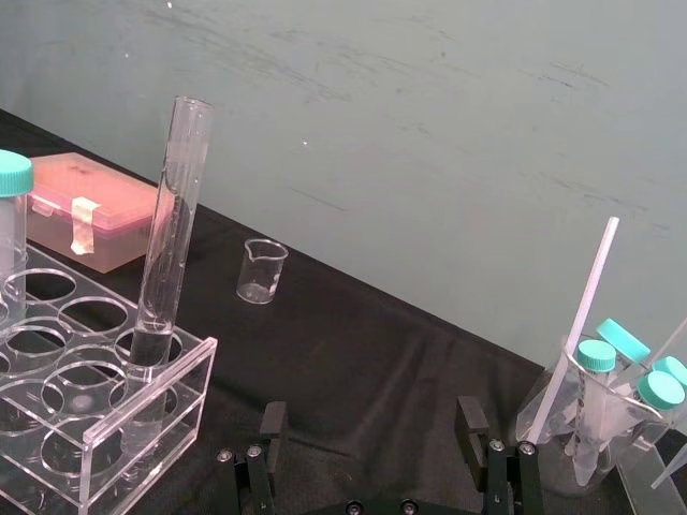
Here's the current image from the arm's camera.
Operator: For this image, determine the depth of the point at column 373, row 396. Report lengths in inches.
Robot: about 13.1 inches
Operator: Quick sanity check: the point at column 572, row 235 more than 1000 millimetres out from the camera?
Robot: no
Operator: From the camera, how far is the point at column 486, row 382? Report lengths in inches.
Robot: about 15.5 inches
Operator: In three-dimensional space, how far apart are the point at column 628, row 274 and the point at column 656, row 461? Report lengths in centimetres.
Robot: about 38.9 centimetres
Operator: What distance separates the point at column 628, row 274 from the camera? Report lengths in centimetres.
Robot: about 64.9 centimetres
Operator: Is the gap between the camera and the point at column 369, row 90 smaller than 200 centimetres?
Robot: yes
